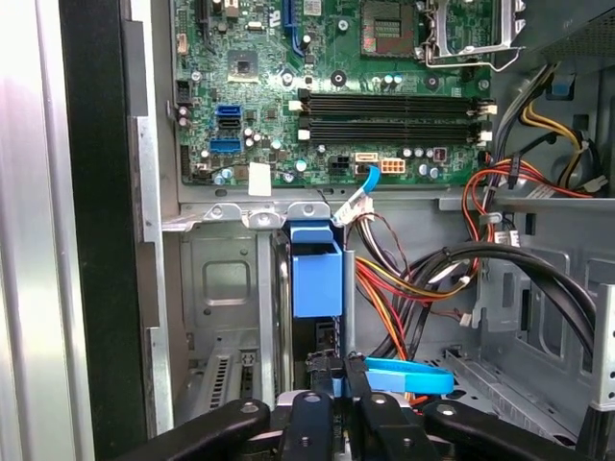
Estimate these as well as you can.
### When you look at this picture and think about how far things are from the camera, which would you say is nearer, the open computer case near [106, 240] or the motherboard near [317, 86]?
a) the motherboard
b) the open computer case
b) the open computer case

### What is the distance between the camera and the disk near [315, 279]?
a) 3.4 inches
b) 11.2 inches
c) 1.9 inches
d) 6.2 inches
d) 6.2 inches

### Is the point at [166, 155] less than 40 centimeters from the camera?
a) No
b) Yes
b) Yes

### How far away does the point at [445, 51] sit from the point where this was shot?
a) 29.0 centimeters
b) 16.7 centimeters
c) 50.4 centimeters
a) 29.0 centimeters

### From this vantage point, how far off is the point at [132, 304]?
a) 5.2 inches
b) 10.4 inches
a) 5.2 inches

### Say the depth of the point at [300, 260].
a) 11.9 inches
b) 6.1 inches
b) 6.1 inches

